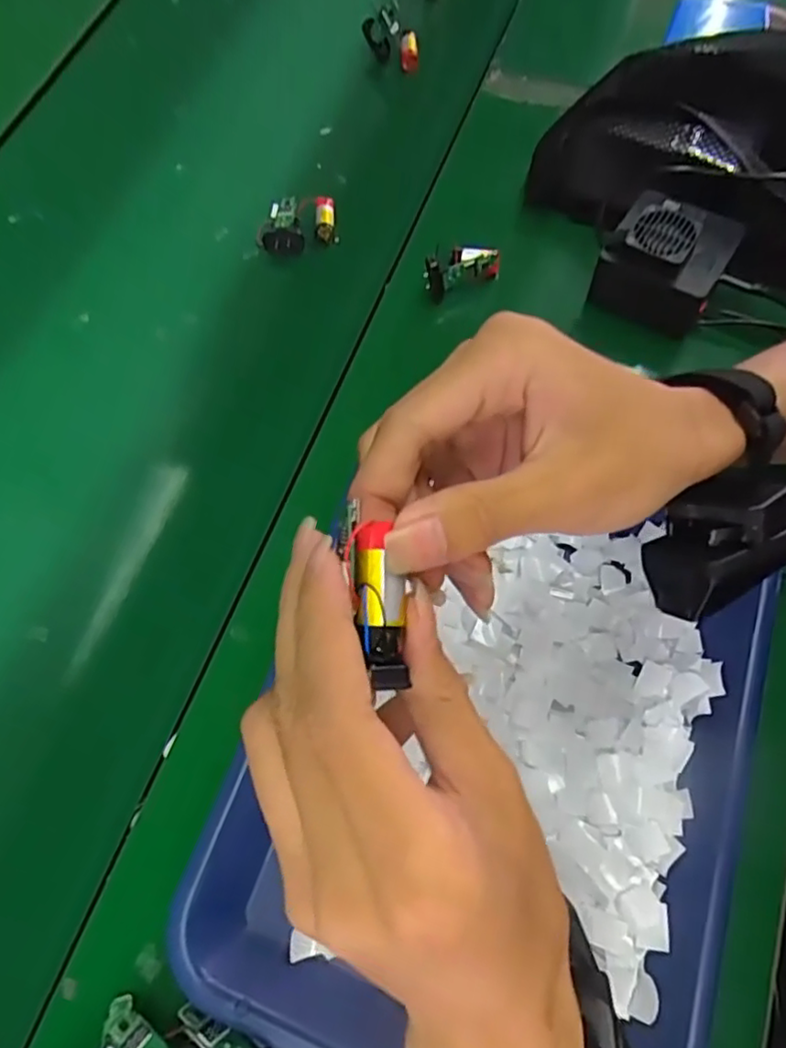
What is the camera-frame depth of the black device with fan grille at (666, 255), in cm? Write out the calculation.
Edges: (689, 203), (637, 323)
Actual size across the line of sight ≈ 9.2 cm
Size in the image = sqrt((689 - 637)^2 + (323 - 203)^2) = 131 px
Focal length ≈ 610 px
Distance = focal length * actual size / size in the image = 610 * 9.2 / 131 = 42.8 cm
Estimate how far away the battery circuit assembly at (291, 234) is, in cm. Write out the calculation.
Edges: (257, 239), (338, 239)
Actual size across the line of sight ≈ 6.7 cm
Size in the image = 338 - 257 = 81 px
Distance = focal length * actual size / size in the image = 610 * 6.7 / 81 = 50.5 cm
